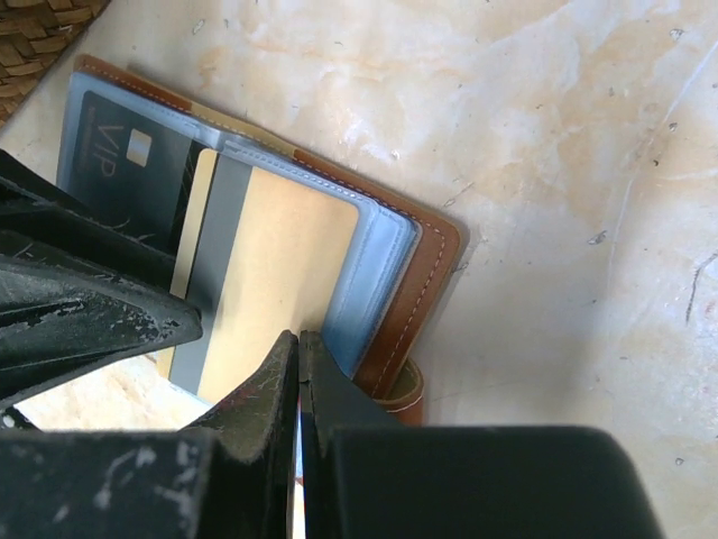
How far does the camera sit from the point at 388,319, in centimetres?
13.8 centimetres
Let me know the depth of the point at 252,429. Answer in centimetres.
7.5 centimetres
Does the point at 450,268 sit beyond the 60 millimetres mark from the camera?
yes
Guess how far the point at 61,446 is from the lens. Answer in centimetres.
3.1 centimetres
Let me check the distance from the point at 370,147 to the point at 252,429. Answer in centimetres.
9.1 centimetres
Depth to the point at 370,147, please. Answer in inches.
5.5 inches
